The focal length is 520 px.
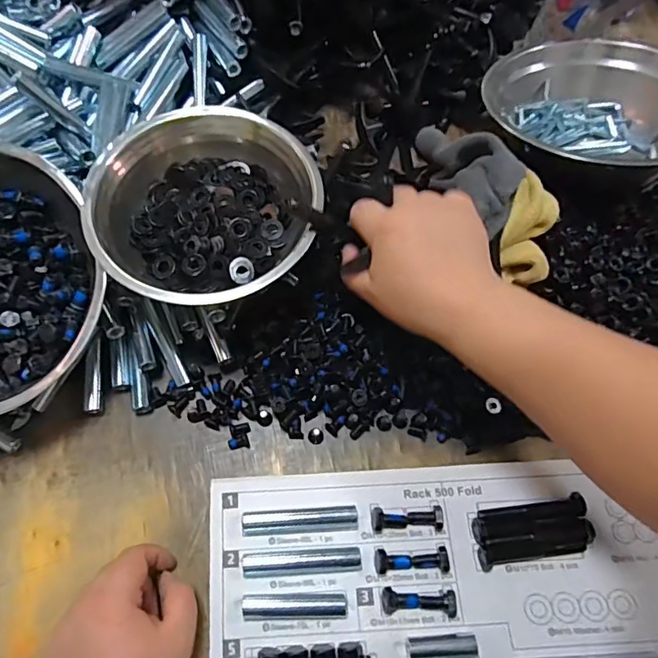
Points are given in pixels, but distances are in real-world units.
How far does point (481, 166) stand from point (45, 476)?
0.436 m

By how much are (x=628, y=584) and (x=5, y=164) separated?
0.591 m

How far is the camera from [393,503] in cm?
41.7

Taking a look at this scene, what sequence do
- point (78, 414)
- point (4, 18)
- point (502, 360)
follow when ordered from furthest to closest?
point (4, 18) → point (78, 414) → point (502, 360)

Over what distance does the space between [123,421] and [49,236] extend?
169 mm

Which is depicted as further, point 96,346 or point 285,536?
point 96,346

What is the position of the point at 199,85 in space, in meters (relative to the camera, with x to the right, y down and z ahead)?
(-0.134, -0.244, 0.527)

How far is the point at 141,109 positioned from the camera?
511 mm

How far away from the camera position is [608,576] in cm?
40.8

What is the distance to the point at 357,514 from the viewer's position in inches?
16.12

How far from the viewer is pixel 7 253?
16.60 inches

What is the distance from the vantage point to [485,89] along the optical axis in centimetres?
51.9

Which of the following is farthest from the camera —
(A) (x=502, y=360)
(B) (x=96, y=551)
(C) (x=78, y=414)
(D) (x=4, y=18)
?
(D) (x=4, y=18)

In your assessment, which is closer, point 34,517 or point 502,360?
point 502,360

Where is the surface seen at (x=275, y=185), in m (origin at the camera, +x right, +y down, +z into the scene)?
(-0.051, -0.127, 0.471)

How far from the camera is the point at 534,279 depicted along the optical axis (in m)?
0.431

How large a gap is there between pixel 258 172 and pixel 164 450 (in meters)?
0.258

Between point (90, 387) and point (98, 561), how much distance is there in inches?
5.56

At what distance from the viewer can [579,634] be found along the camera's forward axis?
0.389m

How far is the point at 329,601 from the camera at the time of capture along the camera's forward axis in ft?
1.263

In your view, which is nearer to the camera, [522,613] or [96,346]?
[522,613]

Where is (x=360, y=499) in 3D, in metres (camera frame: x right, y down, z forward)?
(0.022, 0.136, 0.414)

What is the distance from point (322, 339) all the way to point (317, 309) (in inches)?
1.30
